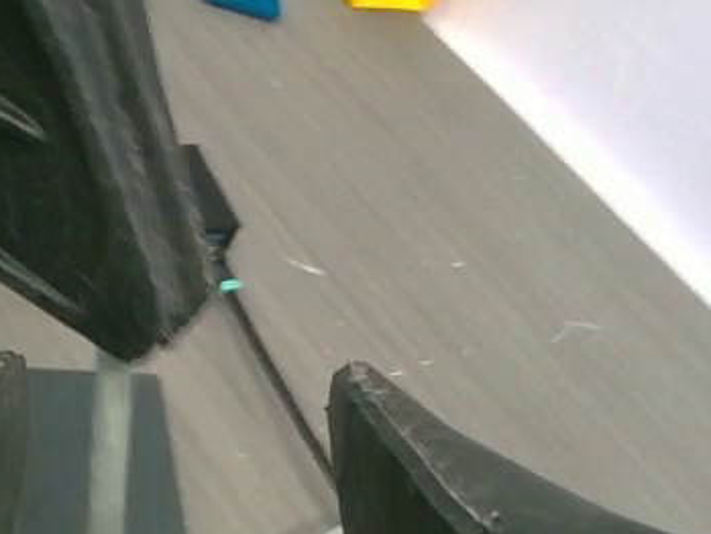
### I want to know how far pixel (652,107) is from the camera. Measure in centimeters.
~75.5 centimeters

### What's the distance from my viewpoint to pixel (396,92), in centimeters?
~72.4 centimeters

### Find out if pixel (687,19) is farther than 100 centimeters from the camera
nope

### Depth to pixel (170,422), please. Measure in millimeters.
~421 millimeters

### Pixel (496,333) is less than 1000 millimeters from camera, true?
yep

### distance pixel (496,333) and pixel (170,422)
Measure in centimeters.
~24.7 centimeters

